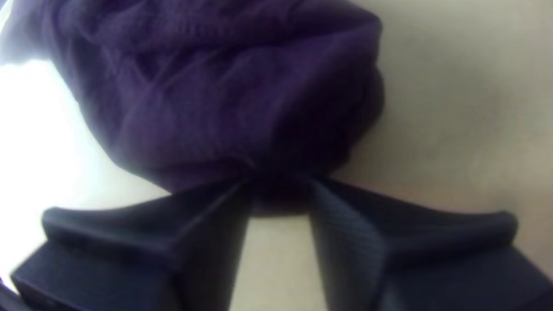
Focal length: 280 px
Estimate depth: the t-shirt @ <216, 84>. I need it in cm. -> 9.8 cm
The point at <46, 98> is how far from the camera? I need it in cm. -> 20.5 cm
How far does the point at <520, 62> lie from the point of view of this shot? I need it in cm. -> 10.6 cm
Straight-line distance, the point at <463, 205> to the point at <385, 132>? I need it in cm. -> 5.1 cm
